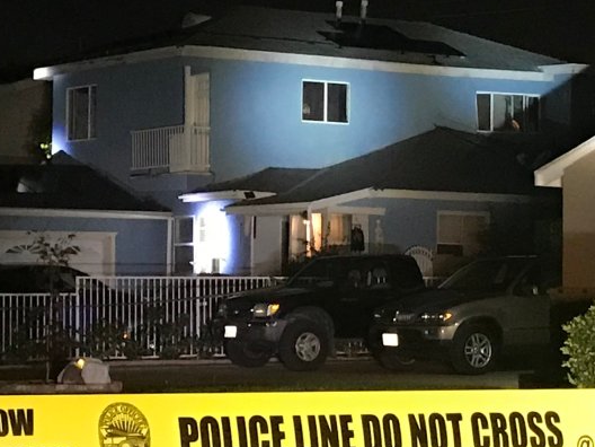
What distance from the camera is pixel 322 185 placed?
32.1 metres

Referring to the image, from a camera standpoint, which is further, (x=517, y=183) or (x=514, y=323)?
(x=517, y=183)

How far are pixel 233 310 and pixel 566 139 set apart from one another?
49.6 feet

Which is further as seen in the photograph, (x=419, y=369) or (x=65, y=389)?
(x=419, y=369)

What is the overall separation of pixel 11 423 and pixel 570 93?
30.6 metres

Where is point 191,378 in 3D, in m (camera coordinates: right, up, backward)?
(-1.51, -2.20, -22.25)

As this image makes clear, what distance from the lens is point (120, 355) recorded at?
25503 millimetres

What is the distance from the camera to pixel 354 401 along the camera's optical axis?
8.54 meters

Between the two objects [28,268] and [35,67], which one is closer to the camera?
[28,268]

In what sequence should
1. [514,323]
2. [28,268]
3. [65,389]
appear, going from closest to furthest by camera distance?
[65,389]
[514,323]
[28,268]

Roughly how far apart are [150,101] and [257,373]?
12.6 meters

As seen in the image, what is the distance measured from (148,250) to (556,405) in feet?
82.5

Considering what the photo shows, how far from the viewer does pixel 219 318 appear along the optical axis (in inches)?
948

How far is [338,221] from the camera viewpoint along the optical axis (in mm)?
31742

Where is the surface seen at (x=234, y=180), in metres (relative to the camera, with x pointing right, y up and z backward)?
(-1.32, 0.92, -33.33)

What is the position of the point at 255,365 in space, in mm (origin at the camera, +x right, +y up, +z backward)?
(-645, -2155, -23889)

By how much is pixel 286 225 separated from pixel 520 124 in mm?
7505

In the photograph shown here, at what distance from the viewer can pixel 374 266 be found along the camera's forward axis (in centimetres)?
2448

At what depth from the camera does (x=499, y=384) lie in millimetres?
20363

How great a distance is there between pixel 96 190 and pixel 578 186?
49.1 ft

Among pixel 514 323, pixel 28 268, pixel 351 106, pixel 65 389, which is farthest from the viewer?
pixel 351 106

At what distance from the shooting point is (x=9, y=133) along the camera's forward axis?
3959 cm

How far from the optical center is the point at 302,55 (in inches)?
1322
